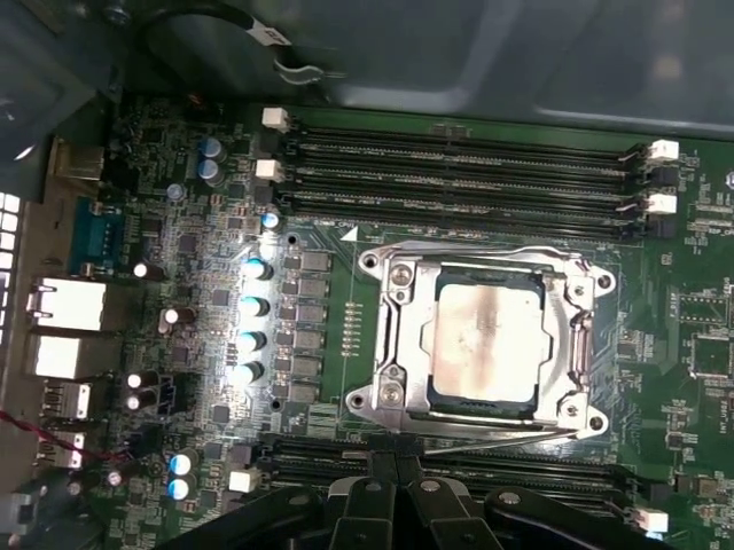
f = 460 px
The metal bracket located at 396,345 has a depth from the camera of 7.0 in.
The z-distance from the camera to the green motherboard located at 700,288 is 7.2 in.
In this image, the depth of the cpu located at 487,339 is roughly 6.9 in.
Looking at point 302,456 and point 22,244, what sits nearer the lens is point 22,244.
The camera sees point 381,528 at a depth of 3.6 in.
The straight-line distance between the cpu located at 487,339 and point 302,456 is 3.4 in.
